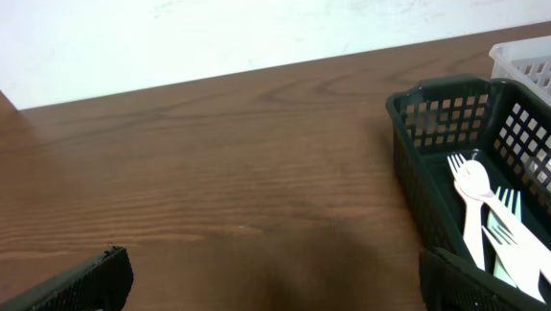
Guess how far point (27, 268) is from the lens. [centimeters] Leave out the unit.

33.7

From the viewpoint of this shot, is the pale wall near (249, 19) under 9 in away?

nope

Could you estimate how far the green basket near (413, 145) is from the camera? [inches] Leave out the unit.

10.8

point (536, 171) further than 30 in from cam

nope

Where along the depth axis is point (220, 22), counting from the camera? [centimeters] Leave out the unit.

52.2

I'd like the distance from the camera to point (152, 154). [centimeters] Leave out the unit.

44.8

